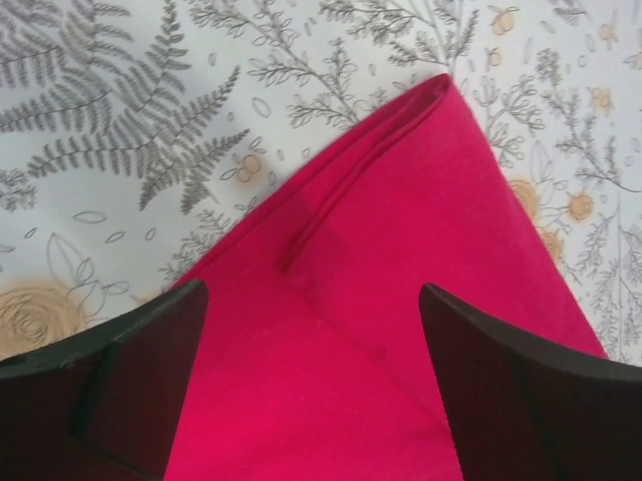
How far are you from the red cloth seen at (313,386)? Measure from the fingertips. (in centimeters)
9.8cm.

